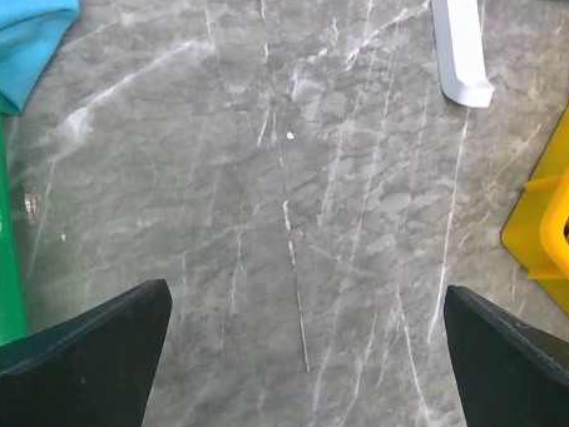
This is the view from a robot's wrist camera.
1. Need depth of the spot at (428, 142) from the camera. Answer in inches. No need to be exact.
14
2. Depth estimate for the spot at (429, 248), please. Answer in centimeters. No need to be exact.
35
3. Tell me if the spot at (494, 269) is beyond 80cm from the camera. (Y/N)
N
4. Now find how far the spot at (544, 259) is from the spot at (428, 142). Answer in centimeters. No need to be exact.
13
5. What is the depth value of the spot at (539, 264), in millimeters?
365
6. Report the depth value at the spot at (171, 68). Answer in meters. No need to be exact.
0.29
